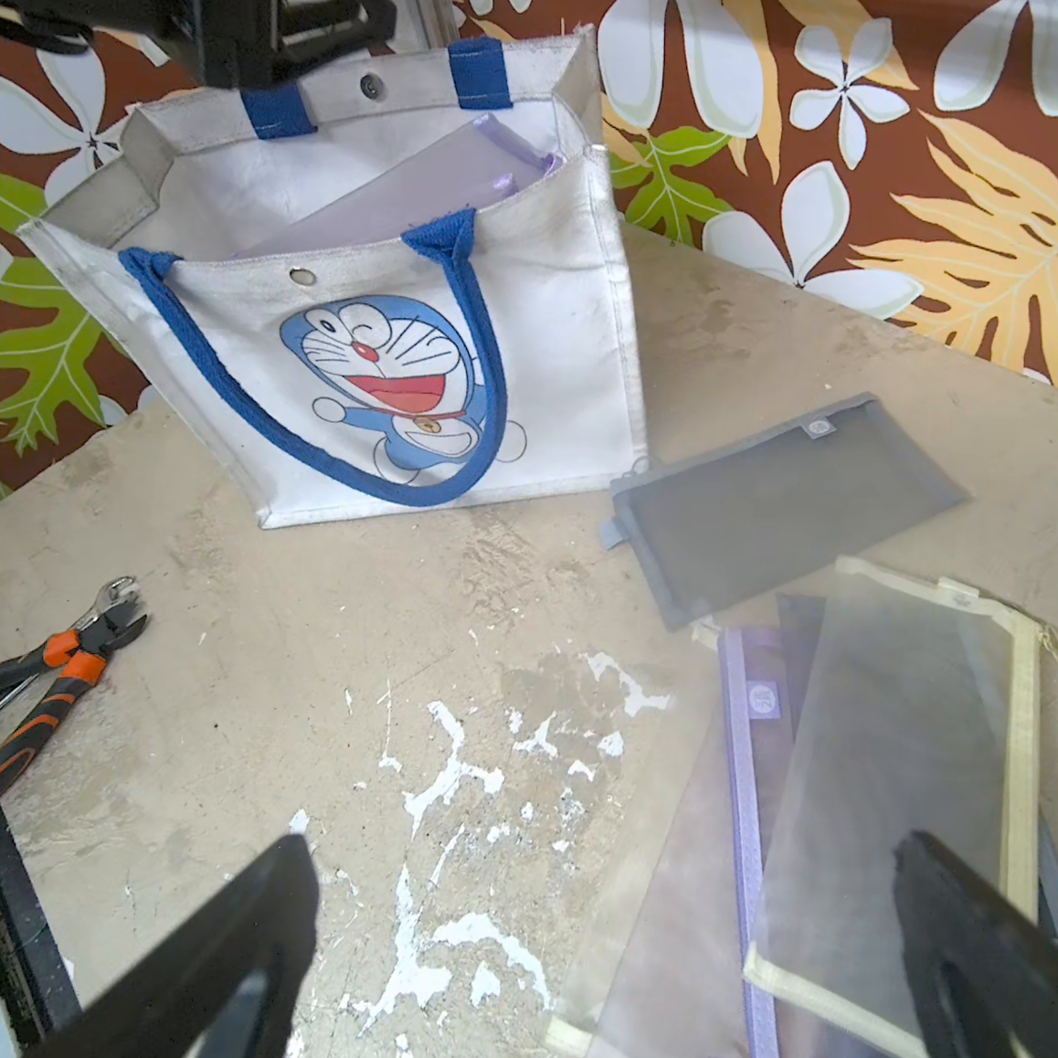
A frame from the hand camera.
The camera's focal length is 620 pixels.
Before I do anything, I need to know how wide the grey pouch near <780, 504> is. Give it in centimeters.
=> 11.4 cm
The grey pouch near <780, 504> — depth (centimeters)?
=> 44.8 cm
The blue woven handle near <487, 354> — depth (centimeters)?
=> 33.5 cm
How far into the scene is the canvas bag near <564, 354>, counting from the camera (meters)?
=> 0.390 m
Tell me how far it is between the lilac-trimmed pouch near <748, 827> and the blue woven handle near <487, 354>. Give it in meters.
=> 0.271 m
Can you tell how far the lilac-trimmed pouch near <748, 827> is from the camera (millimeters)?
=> 318 mm
